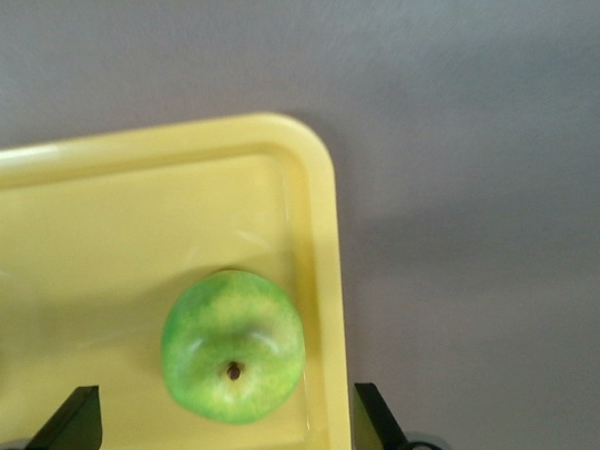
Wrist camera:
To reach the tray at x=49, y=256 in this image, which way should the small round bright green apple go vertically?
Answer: up
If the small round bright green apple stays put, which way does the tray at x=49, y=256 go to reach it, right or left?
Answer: right
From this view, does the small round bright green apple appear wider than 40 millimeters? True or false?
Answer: true
